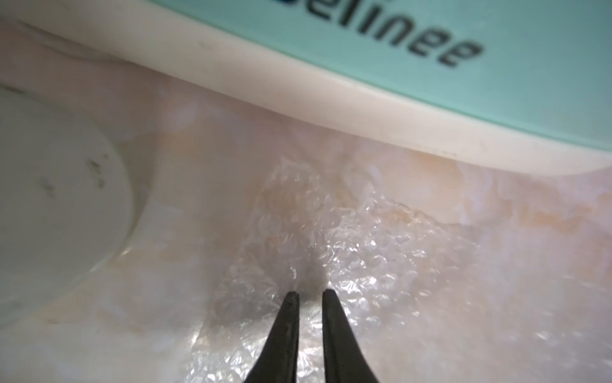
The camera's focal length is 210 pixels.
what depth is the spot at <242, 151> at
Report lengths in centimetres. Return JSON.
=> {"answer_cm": 8.6}
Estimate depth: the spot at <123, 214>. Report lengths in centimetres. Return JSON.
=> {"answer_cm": 7.7}
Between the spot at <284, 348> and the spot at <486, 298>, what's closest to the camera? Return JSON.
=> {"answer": "spot at <284, 348>"}
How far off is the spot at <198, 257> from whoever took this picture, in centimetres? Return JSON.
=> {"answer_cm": 8.6}
